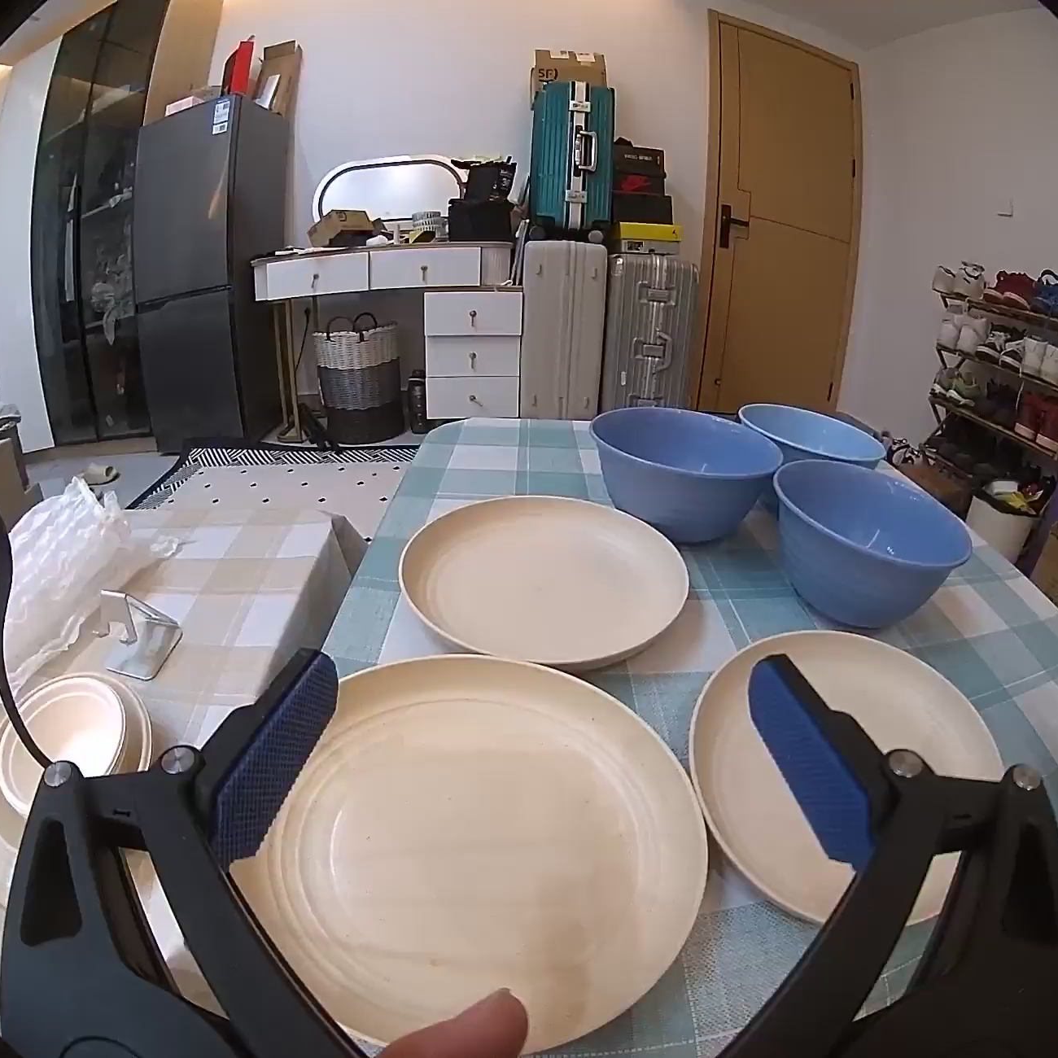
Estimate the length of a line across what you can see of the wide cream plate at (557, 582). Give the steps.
Actual span ≈ 23.3 cm
Edge pixels: (403, 552), (683, 605)
Apparent span = √((683 − 403)² + (605 − 552)²) = 285 px
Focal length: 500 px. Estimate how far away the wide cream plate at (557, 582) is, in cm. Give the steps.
Distance from the camera = focal length × actual span / apparent span = 500 × 23.3 / 285 = 40.9 cm
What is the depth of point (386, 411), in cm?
221.2
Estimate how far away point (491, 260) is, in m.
1.877
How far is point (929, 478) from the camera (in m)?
1.708
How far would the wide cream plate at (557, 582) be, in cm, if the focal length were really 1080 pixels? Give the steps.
Distance from the camera = focal length × actual span / apparent span = 1080 × 23.3 / 285 = 88.3 cm
